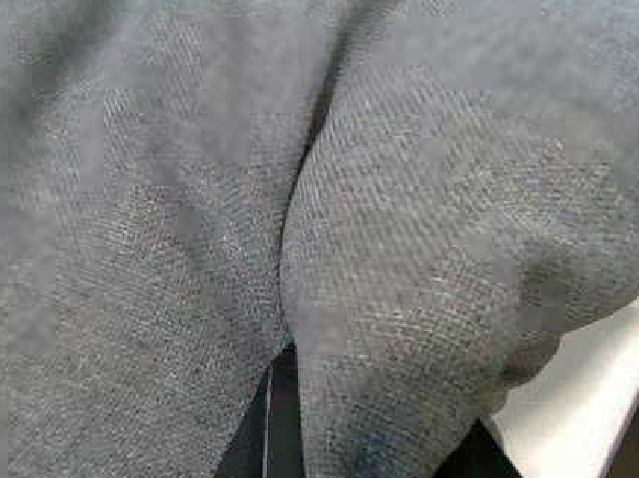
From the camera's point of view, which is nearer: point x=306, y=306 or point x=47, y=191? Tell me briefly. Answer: Point x=306, y=306.
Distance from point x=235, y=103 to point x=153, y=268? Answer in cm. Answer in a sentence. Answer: I'd say 3.3 centimeters.
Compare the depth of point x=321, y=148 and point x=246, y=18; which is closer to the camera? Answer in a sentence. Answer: That would be point x=321, y=148.
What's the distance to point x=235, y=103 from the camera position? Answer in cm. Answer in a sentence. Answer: It's roughly 11.0 centimeters from the lens.
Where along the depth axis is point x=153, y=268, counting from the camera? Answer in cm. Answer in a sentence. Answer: The depth is 10.1 centimeters.
